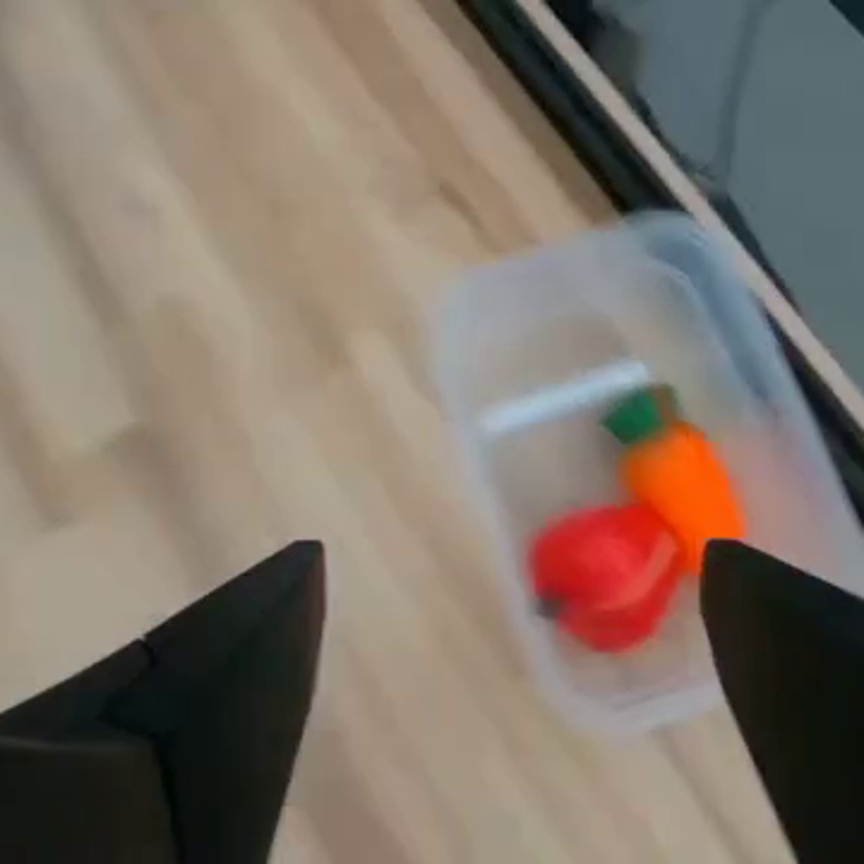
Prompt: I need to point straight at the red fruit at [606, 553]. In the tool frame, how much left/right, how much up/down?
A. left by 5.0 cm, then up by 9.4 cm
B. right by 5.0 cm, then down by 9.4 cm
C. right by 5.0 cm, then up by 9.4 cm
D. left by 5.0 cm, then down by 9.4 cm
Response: B. right by 5.0 cm, then down by 9.4 cm

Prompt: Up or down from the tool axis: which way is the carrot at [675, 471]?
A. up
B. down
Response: B. down

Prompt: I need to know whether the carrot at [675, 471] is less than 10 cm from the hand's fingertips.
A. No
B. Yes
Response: A. No

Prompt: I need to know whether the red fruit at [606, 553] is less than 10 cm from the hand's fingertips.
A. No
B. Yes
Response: A. No

